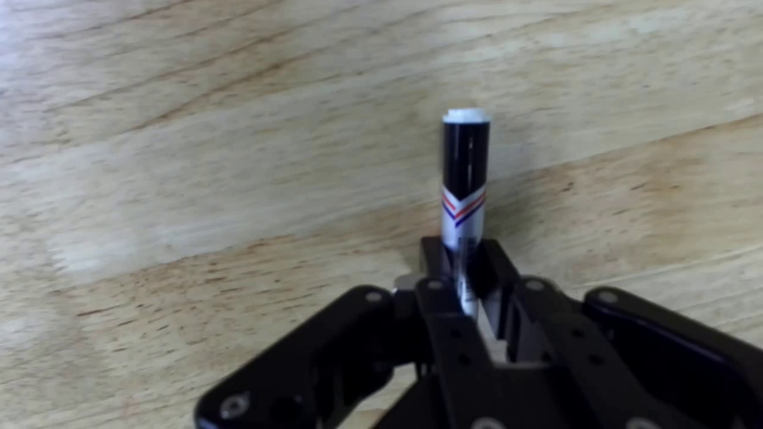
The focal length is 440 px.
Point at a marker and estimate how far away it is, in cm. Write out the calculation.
Position in the image: (465, 121)
Edges: (442, 212), (484, 213)
Size in the image = √((484 − 442)² + (213 − 212)²) = 42 px
True size ≈ 1.5 cm
Depth = focal length × true size / size in the image = 440 × 1.5 / 42 = 15.7 cm
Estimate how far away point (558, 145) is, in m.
0.16
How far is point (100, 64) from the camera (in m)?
0.15
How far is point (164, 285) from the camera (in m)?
0.17
